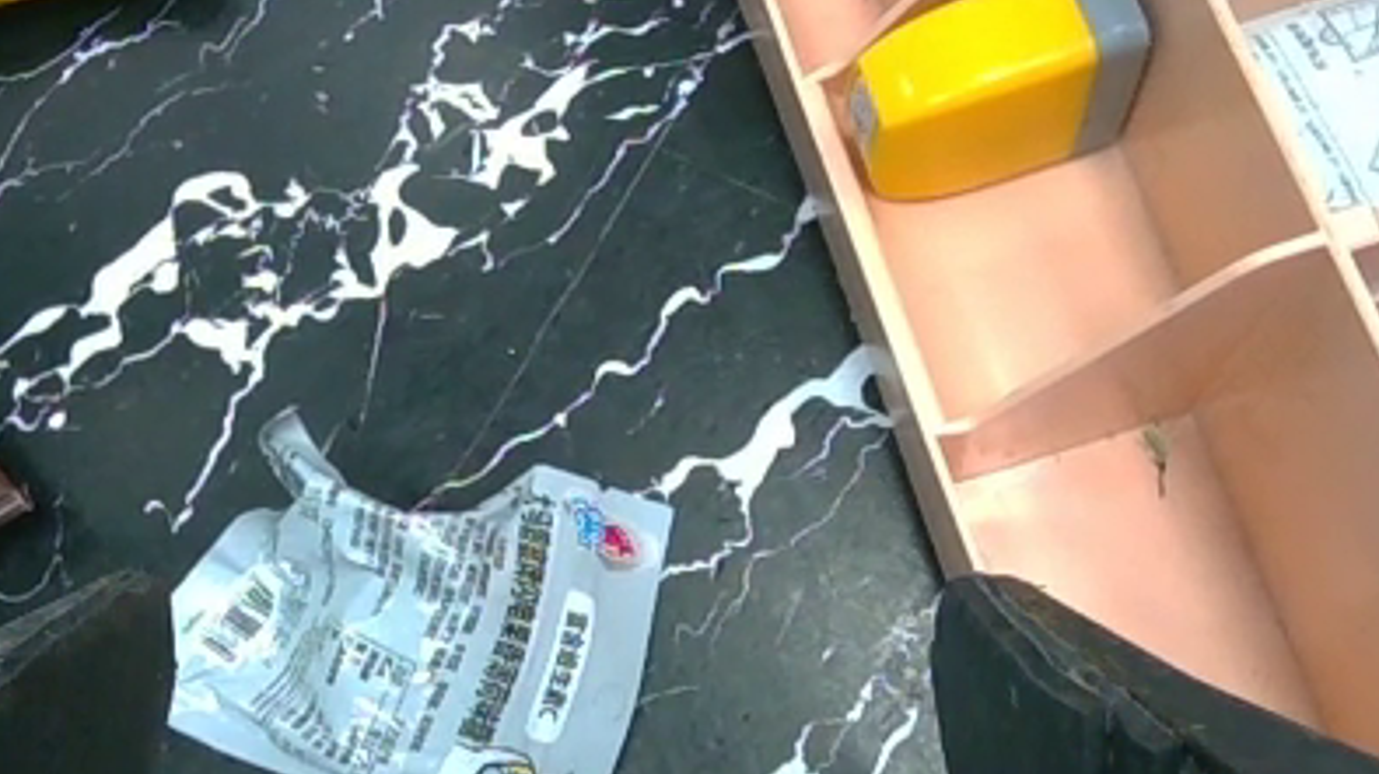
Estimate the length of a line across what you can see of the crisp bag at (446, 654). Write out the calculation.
True size ≈ 9.7 cm
Endpoints: (195, 571), (630, 716)
Size in the image = sqrt((630 - 195)^2 + (716 - 571)^2) = 459 px
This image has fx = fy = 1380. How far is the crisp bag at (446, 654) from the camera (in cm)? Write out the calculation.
Depth = focal length * true size / size in the image = 1380 * 9.7 / 459 = 29.2 cm
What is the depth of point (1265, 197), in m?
0.228
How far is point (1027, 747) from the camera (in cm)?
12.1
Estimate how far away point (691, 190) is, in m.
0.325
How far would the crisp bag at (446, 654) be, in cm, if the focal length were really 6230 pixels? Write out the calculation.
Depth = focal length * true size / size in the image = 6230 * 9.7 / 459 = 131.7 cm
